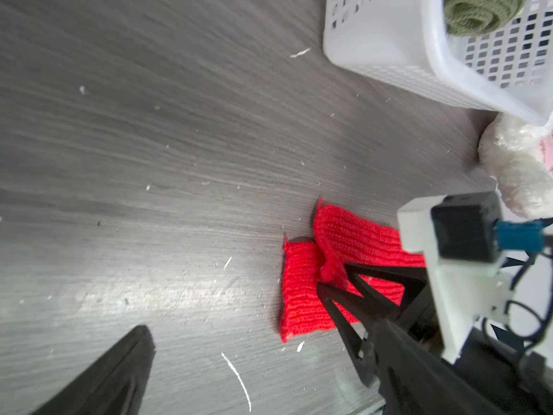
Measure how far the fabric seen at (472,16) sits above or below the gripper's centerline in the wrist view. Answer in a sentence.
It's 14.7 centimeters up.
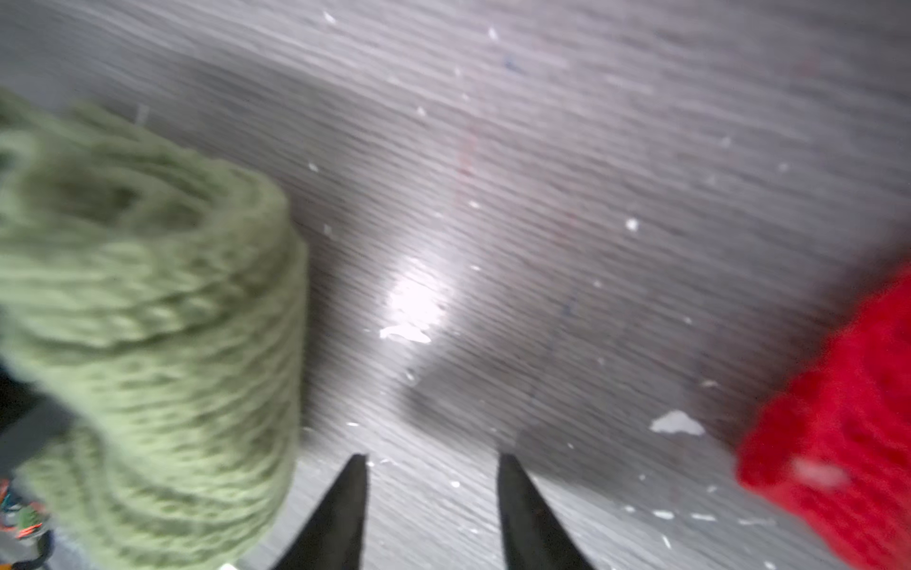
Measure how far the red knit cloth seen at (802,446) sits above or below the gripper's centerline in the wrist view. Answer in a sentence.
It's 3.5 centimeters up.
